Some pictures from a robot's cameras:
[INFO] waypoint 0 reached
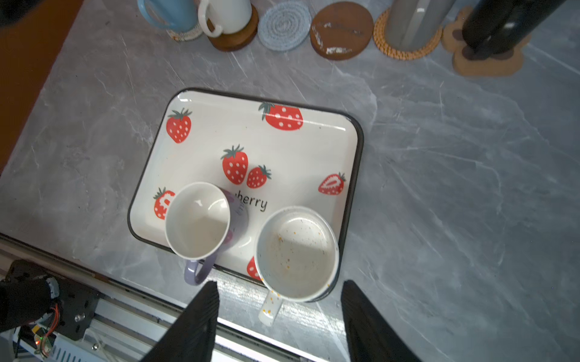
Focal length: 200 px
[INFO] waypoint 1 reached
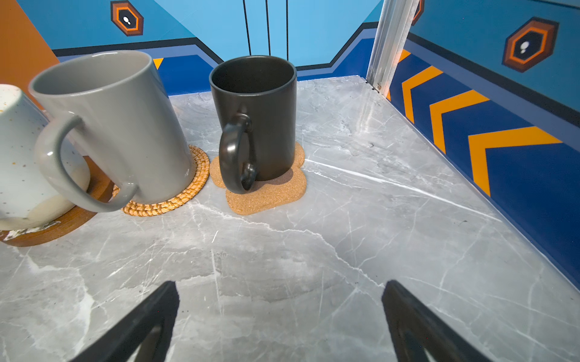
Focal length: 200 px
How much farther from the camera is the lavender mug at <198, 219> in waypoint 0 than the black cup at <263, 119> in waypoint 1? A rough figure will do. 132 millimetres
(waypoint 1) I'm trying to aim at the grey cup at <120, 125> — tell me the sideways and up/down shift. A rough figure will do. 120 millimetres to the left; 50 millimetres up
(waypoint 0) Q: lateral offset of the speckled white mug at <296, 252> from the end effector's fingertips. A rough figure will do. 22 millimetres to the right
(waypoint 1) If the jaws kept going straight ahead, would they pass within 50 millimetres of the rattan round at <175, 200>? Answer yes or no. no
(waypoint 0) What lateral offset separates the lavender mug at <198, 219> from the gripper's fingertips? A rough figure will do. 125 millimetres to the left
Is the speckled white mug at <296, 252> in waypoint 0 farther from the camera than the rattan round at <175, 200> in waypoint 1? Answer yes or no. yes
